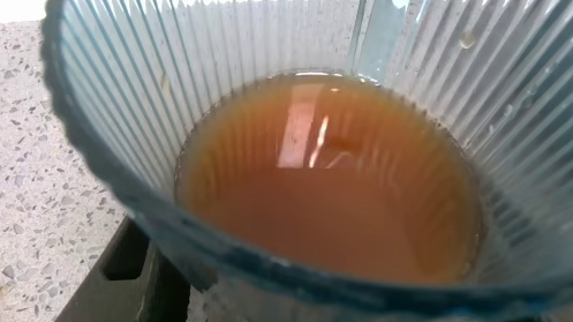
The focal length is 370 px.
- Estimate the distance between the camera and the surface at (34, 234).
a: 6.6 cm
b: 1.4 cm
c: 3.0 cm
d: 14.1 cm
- d
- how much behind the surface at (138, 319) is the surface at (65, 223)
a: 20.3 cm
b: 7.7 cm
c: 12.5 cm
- b
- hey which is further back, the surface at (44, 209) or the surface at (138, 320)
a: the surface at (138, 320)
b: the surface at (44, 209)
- b
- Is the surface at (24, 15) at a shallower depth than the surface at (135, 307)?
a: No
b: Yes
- a
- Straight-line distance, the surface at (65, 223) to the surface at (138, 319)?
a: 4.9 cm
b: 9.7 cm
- b
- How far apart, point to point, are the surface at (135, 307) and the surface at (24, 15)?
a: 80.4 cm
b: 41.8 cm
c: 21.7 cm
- c
